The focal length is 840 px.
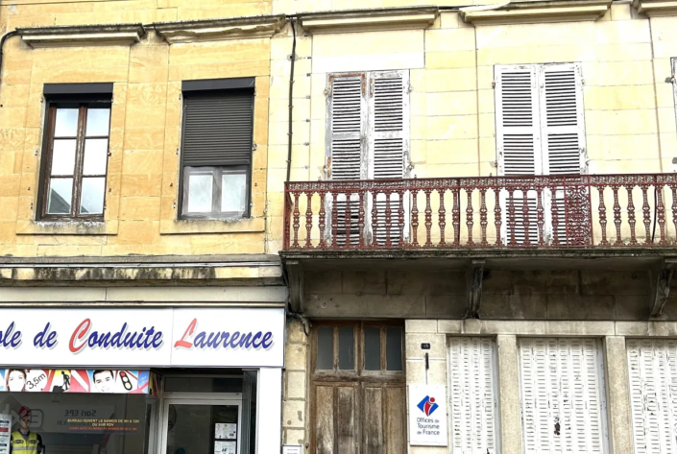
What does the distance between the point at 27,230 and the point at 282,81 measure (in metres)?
3.51

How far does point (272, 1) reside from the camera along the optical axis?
10.3 meters

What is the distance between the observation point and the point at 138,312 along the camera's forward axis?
9250mm

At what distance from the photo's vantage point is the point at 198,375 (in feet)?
30.8

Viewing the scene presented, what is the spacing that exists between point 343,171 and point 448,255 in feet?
5.89

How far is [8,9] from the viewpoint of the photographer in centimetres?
1048

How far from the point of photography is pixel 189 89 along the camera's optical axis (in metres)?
10.0

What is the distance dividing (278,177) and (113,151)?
2052 millimetres

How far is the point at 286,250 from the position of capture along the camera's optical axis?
28.3 feet

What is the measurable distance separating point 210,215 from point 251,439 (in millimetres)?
2613

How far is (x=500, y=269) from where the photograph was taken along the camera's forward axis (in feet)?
29.8

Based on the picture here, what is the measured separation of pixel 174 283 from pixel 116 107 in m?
2.36

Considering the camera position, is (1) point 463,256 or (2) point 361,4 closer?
(1) point 463,256

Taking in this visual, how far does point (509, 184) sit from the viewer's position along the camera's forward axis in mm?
8990

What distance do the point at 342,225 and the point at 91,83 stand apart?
368cm

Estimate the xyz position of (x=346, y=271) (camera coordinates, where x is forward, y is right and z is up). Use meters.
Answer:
(9.19, 0.08, -0.48)

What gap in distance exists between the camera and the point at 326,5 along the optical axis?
1022cm

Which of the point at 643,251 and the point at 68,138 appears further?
the point at 68,138

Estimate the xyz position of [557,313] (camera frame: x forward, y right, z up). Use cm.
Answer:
(910, 230, -92)

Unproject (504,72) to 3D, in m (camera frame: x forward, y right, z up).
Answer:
(9.89, 1.87, 1.76)

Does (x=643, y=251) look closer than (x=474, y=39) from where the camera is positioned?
Yes
